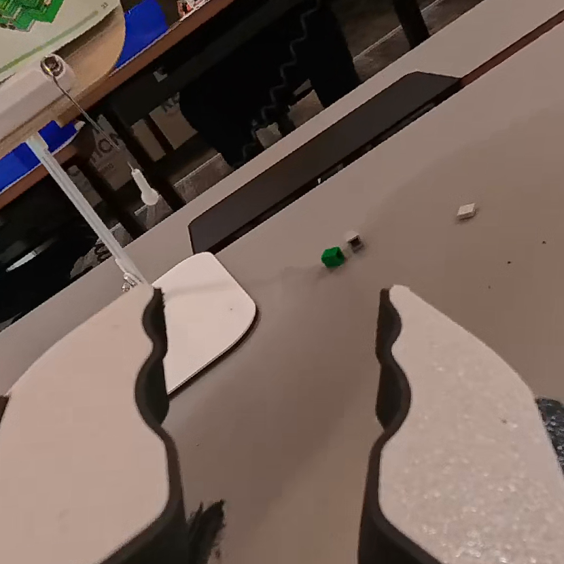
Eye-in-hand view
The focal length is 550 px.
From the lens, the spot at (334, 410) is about 22.8 cm away.
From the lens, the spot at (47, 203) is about 164.8 cm away.
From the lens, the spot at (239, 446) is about 24.2 cm away.
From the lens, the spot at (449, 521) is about 6.9 cm away.
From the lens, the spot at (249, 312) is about 32.7 cm away.
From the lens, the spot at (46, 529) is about 6.7 cm away.
